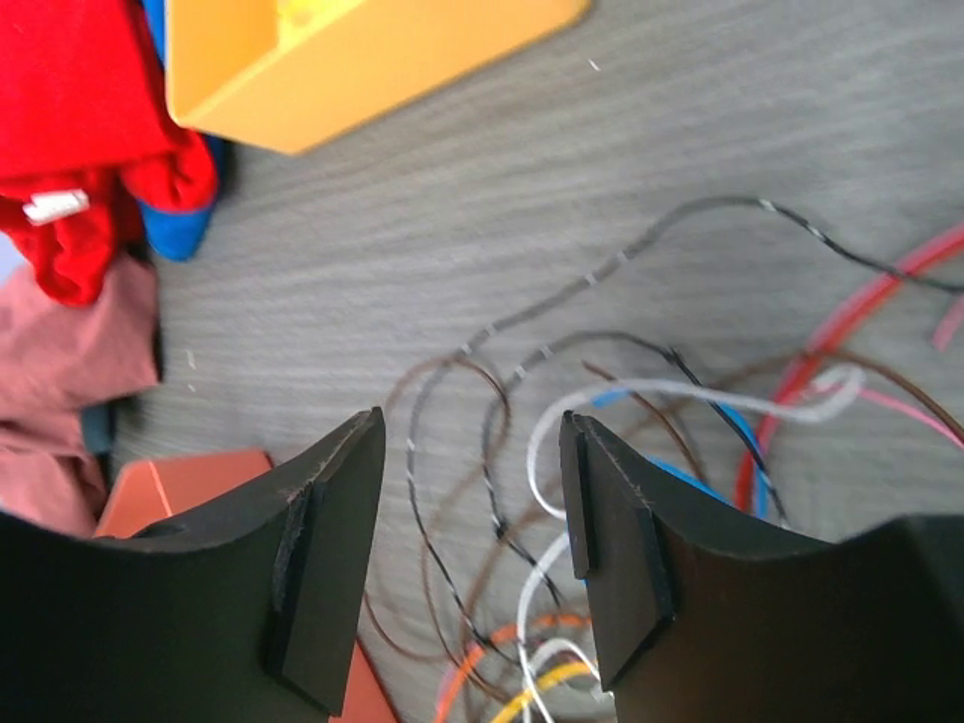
Input: Is it true that advancing the gripper 40 cm would make its fingertips undershoot the blue cloth at x=175, y=234? Write 1 for yes and 0 for no.
Output: 0
Input: From the camera's view, does the pink garment at x=68, y=360 sit left or right of the gripper?
Output: left
Input: Move the blue cloth at x=175, y=234, not the camera: which way, horizontally, gets it centred in the image?
Output: right
Input: As seen in the frame, should the pink garment at x=68, y=360 be carried up or down to reach the blue cloth at x=175, y=234?
Output: up
